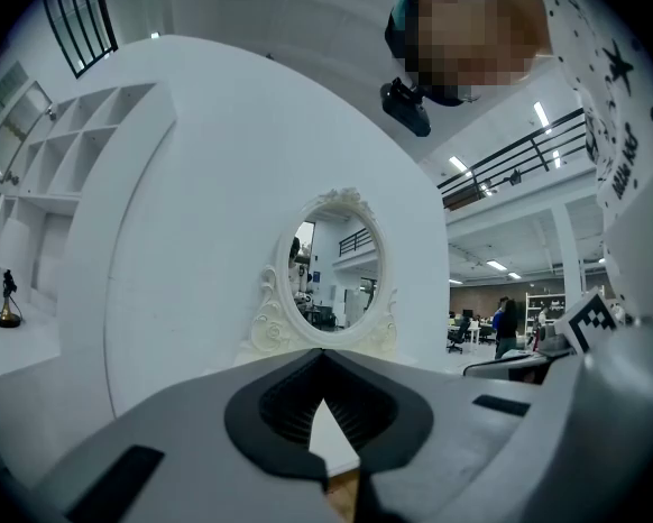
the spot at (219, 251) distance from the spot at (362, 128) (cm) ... 116.6
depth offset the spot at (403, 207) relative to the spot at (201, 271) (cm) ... 42.0
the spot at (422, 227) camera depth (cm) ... 102.1
